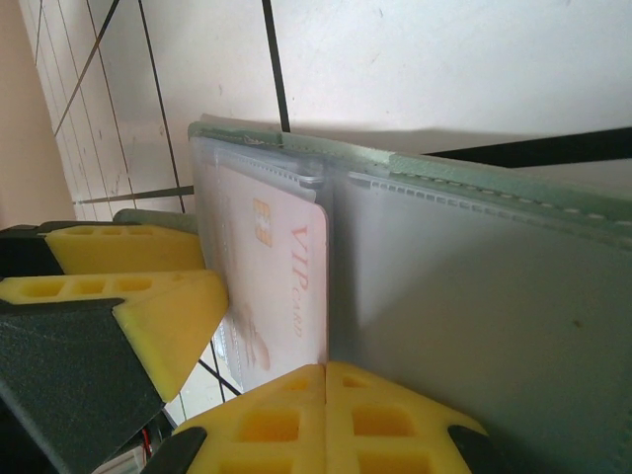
For a straight-on approach to the VIP card at <281, 276>, what lateral and vertical repositioning does the gripper need first? Answer: Left: 0.4 inches, up: 0.7 inches.
How far does the hand have to reach forward to get level with the VIP card at <281, 276>? Answer: 0.8 inches.
